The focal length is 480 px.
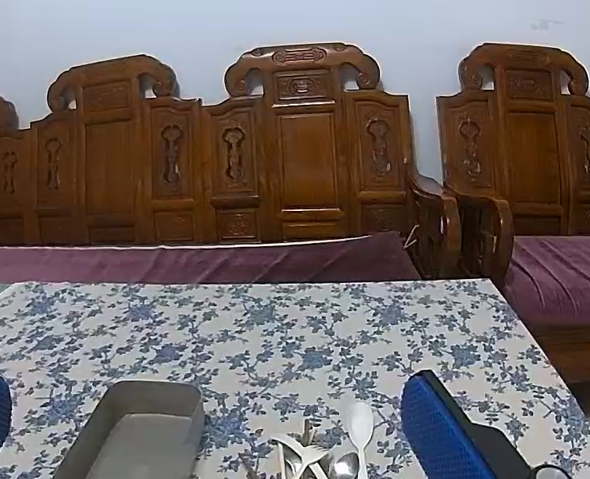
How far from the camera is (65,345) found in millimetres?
741

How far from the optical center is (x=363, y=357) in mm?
711

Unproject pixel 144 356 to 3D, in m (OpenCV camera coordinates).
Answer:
(-0.235, 0.187, 0.720)

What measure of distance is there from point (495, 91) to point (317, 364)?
49.81 inches

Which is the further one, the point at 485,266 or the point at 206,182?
the point at 206,182

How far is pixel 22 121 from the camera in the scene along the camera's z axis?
1.689m

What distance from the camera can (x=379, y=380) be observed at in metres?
0.652

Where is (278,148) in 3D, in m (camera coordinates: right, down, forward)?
(-0.051, -0.305, 1.597)

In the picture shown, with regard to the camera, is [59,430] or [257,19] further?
[257,19]

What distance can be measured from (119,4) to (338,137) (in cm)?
94.1

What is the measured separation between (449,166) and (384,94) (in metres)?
0.323

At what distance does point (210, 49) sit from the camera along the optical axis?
158.2cm

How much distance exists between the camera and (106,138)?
1.637 m

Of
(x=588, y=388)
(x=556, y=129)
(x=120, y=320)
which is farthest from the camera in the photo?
(x=556, y=129)

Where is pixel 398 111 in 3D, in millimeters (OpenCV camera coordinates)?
(356, -425, 1559)

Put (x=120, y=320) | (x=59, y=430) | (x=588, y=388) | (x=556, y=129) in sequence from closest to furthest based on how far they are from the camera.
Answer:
(x=59, y=430) → (x=120, y=320) → (x=588, y=388) → (x=556, y=129)

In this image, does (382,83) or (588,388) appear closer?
(588,388)

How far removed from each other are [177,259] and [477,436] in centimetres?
141.8

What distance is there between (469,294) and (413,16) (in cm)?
105.7

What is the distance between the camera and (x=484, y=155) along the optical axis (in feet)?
5.079

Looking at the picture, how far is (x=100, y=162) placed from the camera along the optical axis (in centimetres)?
164.2

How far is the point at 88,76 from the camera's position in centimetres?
160.4

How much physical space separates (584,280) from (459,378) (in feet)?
2.328
